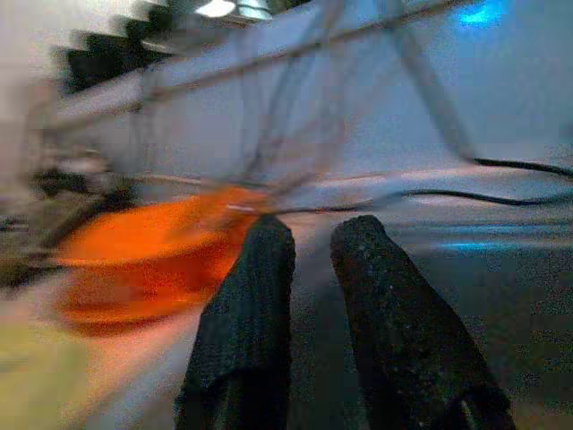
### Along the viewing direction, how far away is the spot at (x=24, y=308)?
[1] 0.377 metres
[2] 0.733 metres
[1] 0.377 metres

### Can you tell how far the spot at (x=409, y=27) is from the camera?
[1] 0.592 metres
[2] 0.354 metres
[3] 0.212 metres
[2] 0.354 metres

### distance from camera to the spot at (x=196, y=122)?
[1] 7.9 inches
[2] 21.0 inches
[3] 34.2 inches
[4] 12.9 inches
[2] 21.0 inches

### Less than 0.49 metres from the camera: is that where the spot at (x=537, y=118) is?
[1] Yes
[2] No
[1] Yes

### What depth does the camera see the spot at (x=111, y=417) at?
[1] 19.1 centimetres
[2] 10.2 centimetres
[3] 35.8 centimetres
[1] 19.1 centimetres

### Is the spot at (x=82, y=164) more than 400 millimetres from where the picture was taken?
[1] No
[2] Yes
[2] Yes

